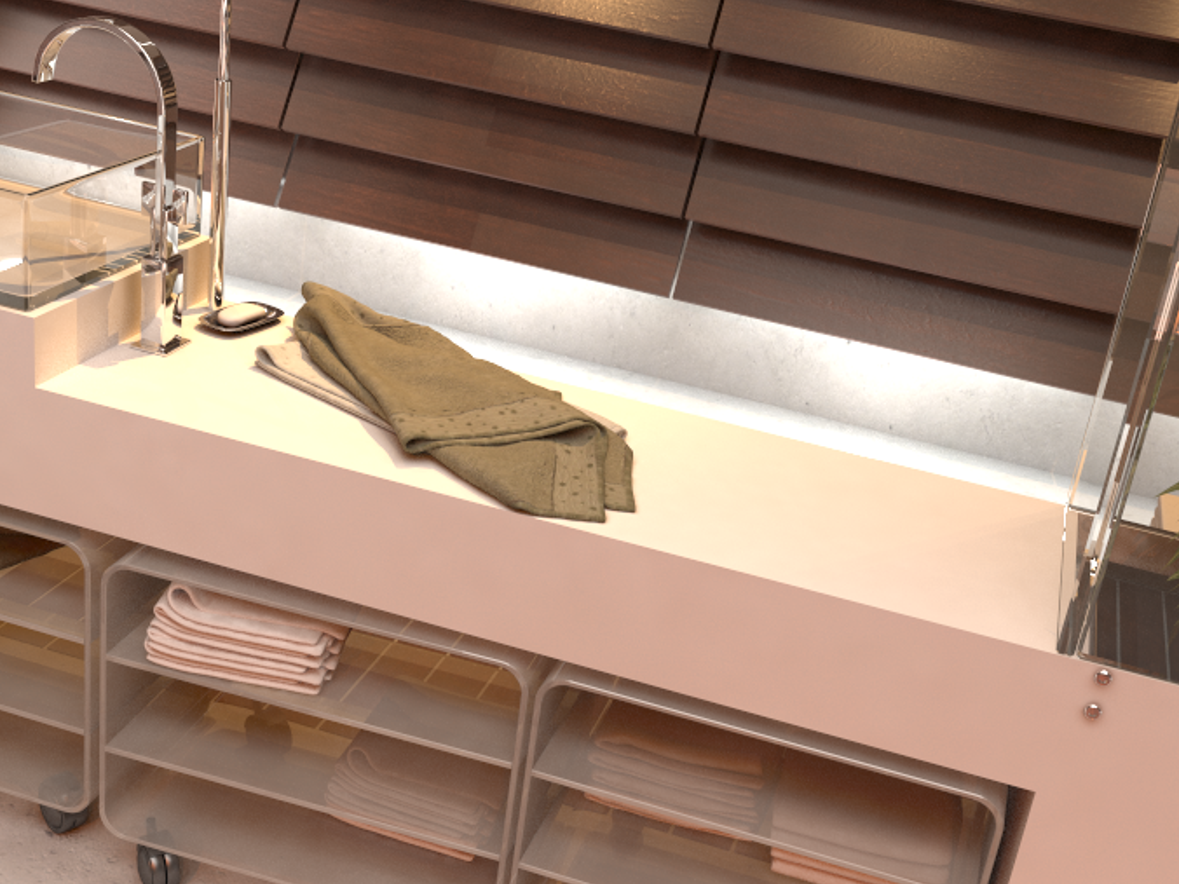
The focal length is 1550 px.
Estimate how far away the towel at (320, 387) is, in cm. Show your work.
Edges: (256, 347), (622, 436)
Real size ≈ 42.3 cm
Size in pixels = sqrt((622 - 256)^2 + (436 - 347)^2) = 377 px
Distance from the camera = focal length * real size / size in pixels = 1550 * 42.3 / 377 = 173.9 cm
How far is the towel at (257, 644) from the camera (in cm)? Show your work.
Edges: (152, 618), (336, 668)
Real size ≈ 21.8 cm
Size in pixels = sqrt((336 - 152)^2 + (668 - 618)^2) = 191 px
Distance from the camera = focal length * real size / size in pixels = 1550 * 21.8 / 191 = 176.9 cm
